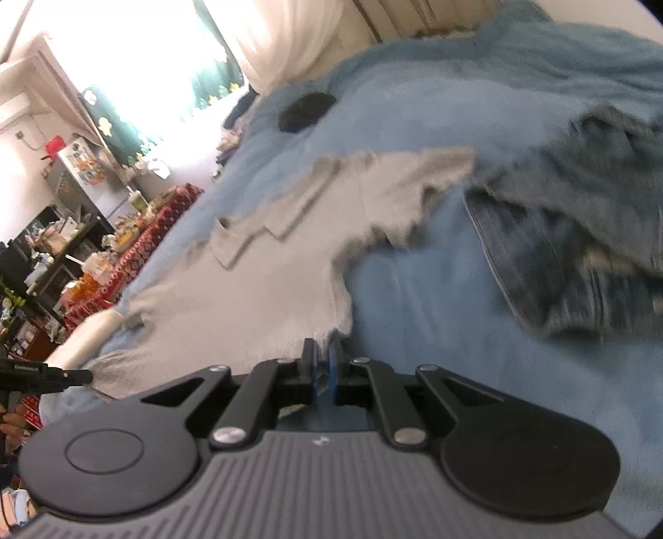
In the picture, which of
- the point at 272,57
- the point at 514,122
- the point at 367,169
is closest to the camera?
the point at 514,122

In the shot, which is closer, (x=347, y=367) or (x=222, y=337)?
(x=347, y=367)

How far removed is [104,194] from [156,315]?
108.62 inches

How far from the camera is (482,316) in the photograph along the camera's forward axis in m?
0.156

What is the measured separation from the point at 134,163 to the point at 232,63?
139.3 centimetres

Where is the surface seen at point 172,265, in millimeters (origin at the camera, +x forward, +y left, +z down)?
(550, 293, -16)

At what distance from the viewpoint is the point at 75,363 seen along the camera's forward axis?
0.385 metres

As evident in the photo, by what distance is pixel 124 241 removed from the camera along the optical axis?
1.405m

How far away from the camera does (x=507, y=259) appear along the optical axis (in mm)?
159

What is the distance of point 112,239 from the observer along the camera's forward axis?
151.2cm

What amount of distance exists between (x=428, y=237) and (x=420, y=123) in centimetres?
24.5

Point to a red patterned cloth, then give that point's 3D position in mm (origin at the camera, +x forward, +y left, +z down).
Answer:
[137, 245], at (1342, 929, -142)

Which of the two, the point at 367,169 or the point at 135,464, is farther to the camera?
the point at 367,169

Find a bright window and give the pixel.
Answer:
(158,54)

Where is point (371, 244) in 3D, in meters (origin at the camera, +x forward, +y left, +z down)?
(0.272, -0.043, -0.026)

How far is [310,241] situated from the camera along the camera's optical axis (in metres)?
0.347

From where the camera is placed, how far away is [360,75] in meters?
1.080

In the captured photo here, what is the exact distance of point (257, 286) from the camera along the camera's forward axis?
0.343 meters

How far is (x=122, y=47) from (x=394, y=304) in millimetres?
2776

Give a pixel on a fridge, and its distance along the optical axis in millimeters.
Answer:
(79, 174), 2103 millimeters
